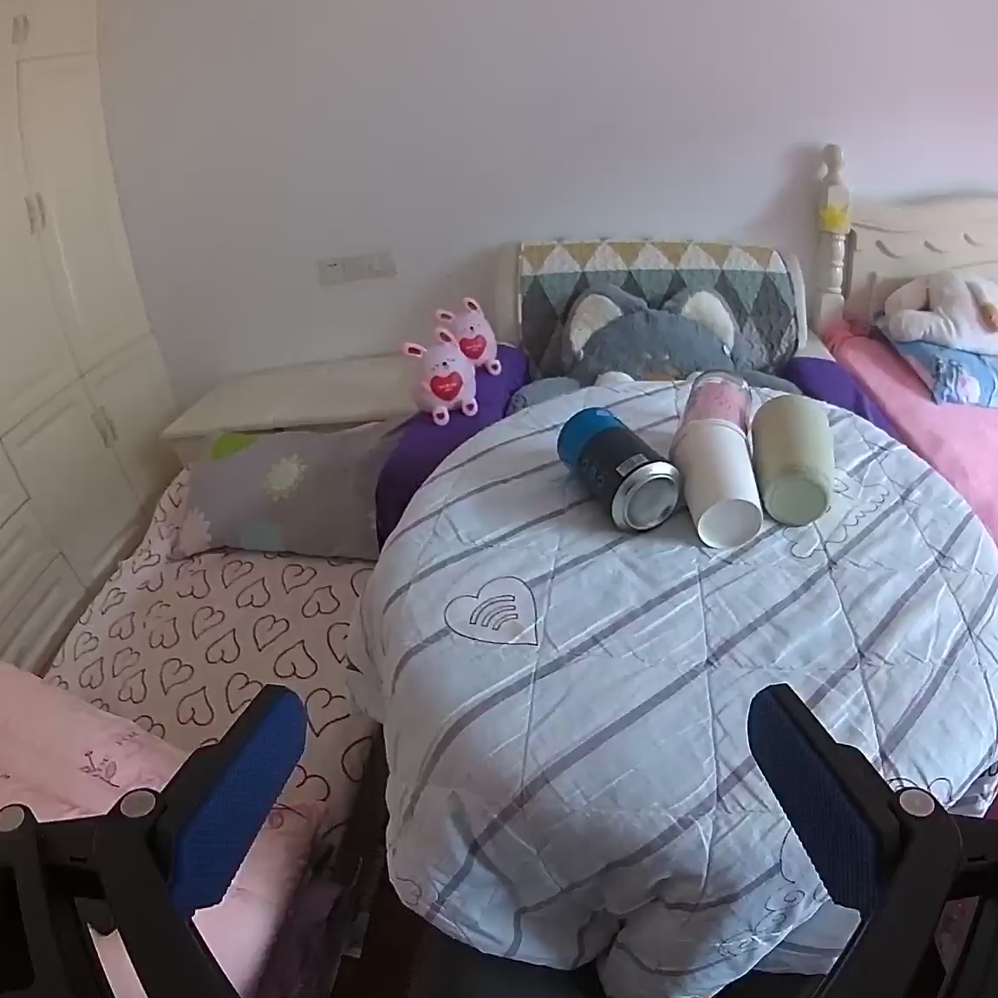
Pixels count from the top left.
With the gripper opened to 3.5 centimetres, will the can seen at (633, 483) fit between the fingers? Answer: no
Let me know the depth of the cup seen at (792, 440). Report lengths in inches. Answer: 15.4 inches
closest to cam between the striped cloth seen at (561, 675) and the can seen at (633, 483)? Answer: the striped cloth
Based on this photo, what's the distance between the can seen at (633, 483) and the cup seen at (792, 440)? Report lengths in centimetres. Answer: 14.5 centimetres
